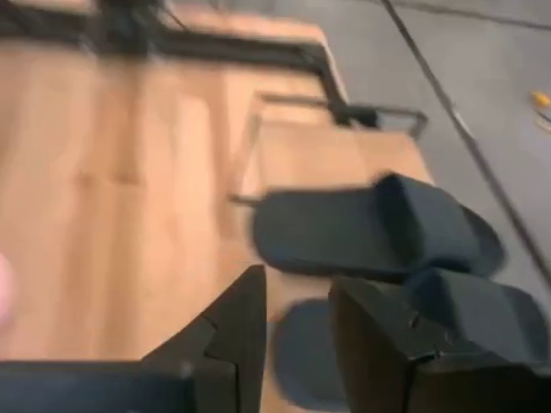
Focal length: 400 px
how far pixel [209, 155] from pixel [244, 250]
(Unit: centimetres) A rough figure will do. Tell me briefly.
About 17 cm apart.
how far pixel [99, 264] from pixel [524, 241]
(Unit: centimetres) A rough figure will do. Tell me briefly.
About 197 cm apart.
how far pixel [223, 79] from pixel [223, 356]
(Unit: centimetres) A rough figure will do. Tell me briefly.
About 70 cm apart.
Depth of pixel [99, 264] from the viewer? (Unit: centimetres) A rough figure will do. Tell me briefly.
About 45 cm from the camera.
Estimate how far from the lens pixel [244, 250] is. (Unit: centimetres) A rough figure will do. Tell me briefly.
Somewhere near 51 cm.
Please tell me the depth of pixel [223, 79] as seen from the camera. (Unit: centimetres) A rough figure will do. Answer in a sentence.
Pixel [223, 79] sits about 71 cm away.
